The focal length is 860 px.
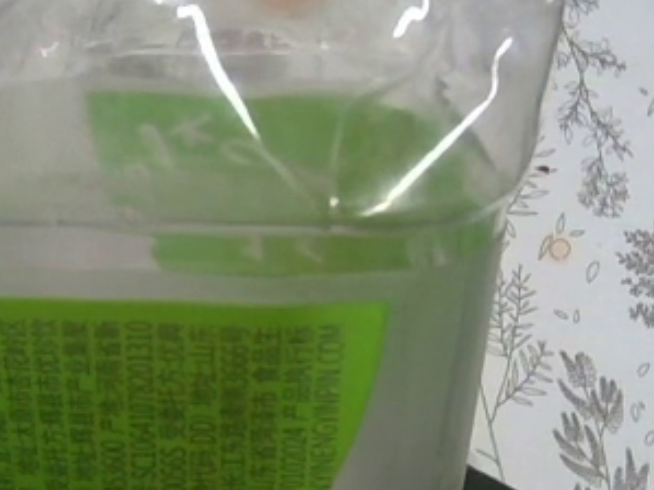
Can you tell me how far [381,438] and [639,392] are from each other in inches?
11.52

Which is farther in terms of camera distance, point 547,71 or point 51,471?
point 547,71

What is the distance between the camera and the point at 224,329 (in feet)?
0.197

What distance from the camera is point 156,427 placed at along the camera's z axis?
0.205 ft

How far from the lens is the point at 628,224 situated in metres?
0.342

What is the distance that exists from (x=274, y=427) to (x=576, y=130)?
30.4 centimetres

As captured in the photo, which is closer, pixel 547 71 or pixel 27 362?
pixel 27 362

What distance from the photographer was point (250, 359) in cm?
6.1

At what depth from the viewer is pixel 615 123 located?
346mm

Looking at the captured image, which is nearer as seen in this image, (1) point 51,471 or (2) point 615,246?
(1) point 51,471

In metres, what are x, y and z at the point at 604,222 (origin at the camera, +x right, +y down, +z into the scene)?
(0.102, -0.008, 0.342)

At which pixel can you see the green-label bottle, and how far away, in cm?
[169, 432], 6.2 cm

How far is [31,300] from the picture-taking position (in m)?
0.059

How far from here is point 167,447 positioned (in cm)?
6.3

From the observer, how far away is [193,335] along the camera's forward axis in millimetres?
60

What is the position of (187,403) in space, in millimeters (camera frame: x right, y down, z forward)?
(-10, 12, 62)
